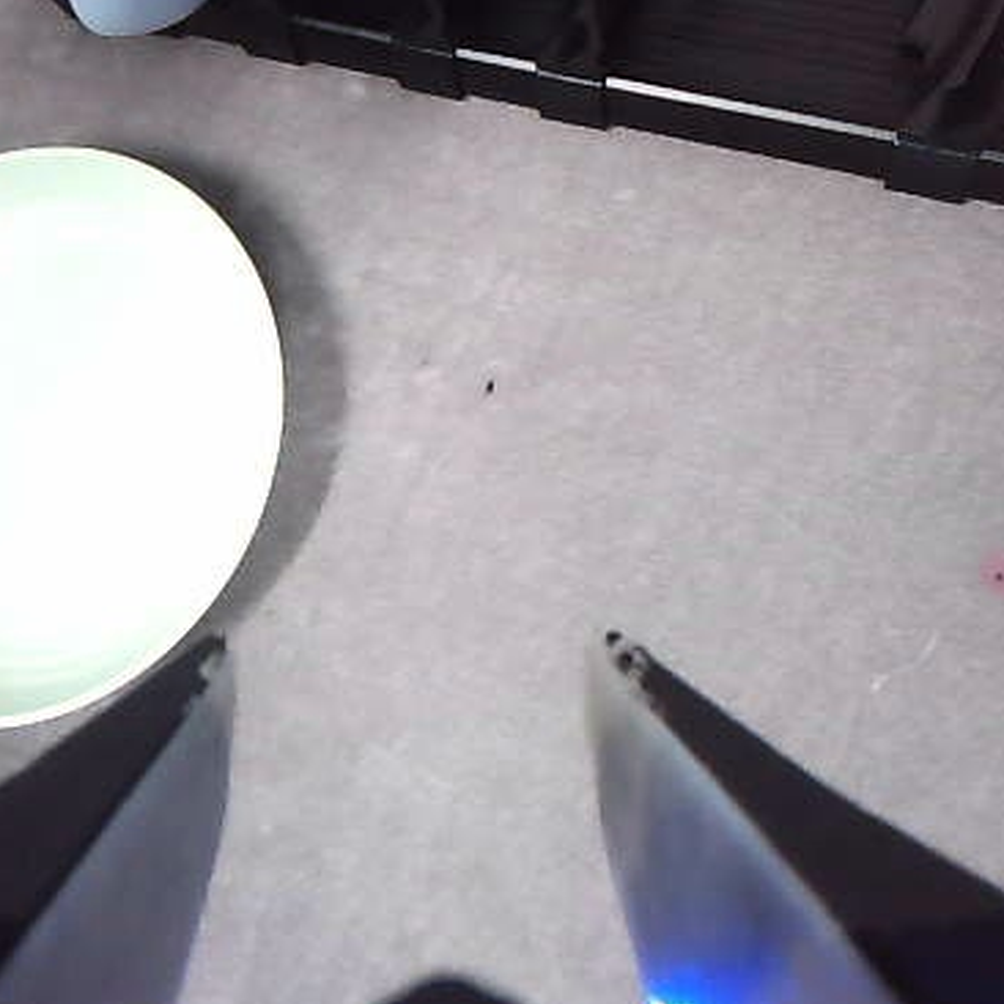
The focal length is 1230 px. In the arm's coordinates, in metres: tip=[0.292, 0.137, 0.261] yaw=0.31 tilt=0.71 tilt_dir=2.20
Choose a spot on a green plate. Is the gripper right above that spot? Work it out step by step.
Green plate: pixel (20, 434)
Spot straight below the gripper: (642, 758)
Gap right in the picture ≈ -0.217 m
Gap up in the picture ≈ 0.112 m
Picture right, in the arm's axes = (cos(yaw), sin(yaw)) = (cos(0.31), sin(0.31)) = (0.952, 0.305)
Picture up, in the arm's axes = (-sin(yaw), cos(yaw)) = (-0.305, 0.952)
Move = gap right × picture right + gap up × picture up = -0.217 × (0.952, 0.305) + 0.112 × (-0.305, 0.952) = (-0.241, 0.040) m
Target = tip + move = (0.292, 0.137) + (-0.241, 0.040) = (0.051, 0.177) m
Length of the move = √((-0.241)² + 0.040²) = 0.244 m
Lined up (within 0.02 m)? 0.244 ≥ 0.02, so no
